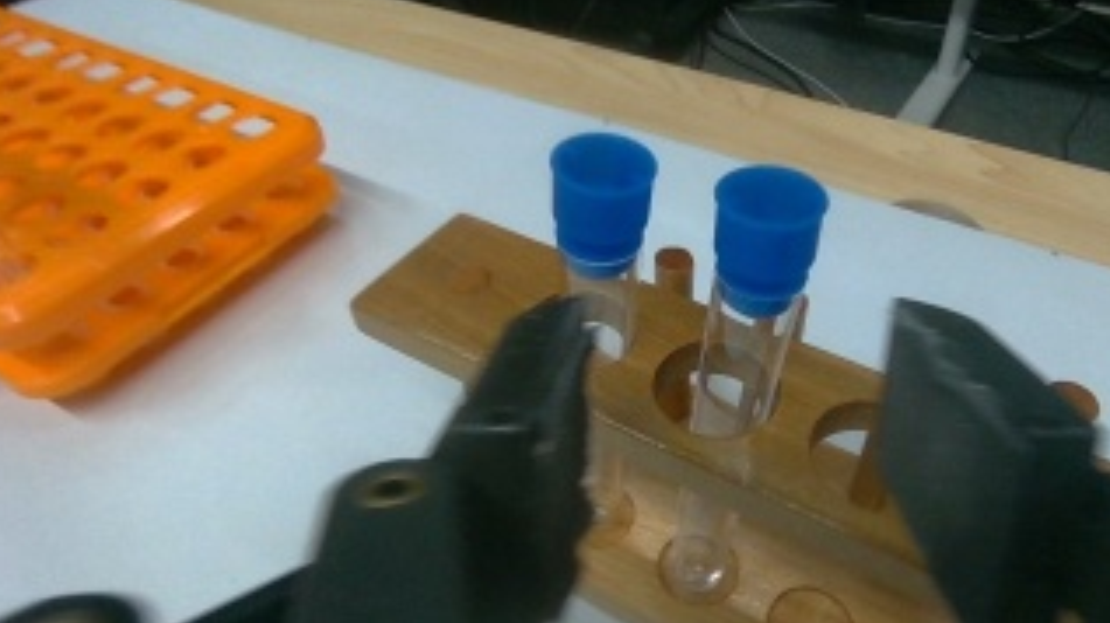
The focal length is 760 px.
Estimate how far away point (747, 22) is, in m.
1.84
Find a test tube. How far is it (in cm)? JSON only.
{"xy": [772, 197], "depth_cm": 11.0}
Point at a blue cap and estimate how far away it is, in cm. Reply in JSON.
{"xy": [604, 166], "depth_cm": 11.6}
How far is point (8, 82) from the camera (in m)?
0.30
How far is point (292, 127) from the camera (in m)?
0.27
